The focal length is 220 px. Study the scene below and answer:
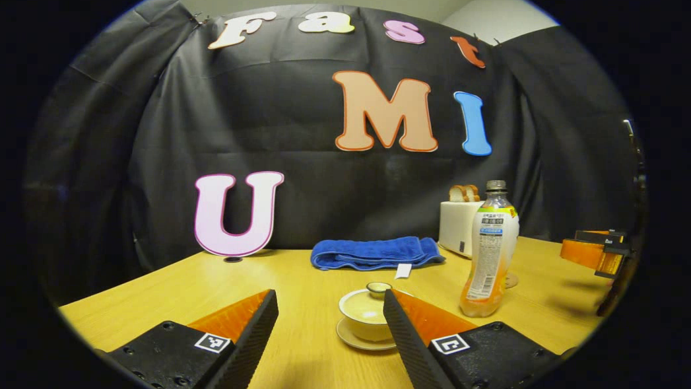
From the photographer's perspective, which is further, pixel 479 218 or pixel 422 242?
pixel 422 242

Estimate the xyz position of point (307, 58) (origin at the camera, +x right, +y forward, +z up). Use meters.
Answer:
(-0.123, 0.597, 0.551)

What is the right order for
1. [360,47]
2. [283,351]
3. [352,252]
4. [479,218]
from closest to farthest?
[283,351] < [479,218] < [352,252] < [360,47]

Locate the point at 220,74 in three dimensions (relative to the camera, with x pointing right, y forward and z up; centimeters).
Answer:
(-45.2, 55.9, 50.9)

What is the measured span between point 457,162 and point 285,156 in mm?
597

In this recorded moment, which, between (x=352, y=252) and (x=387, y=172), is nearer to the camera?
(x=352, y=252)

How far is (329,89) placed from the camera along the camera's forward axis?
611 mm

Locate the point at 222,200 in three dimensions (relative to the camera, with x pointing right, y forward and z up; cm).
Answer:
(-36.1, 54.7, -1.8)

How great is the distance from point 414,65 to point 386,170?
1.680ft

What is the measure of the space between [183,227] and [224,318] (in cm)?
60.5

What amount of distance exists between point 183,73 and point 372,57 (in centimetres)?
71.1

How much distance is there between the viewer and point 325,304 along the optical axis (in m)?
0.284

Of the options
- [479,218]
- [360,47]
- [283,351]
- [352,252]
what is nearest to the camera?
[283,351]

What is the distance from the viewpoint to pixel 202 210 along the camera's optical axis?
0.513 m

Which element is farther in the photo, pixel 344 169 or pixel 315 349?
pixel 344 169

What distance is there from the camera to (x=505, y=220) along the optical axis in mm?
188

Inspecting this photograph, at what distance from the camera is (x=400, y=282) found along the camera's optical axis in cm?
36.5

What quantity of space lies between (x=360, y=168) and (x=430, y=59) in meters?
0.646

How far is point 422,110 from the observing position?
2.158 ft

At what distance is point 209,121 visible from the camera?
55.5 centimetres

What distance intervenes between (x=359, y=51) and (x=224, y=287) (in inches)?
35.77

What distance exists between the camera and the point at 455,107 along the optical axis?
68.2 cm

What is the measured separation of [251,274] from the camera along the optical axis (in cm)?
39.2
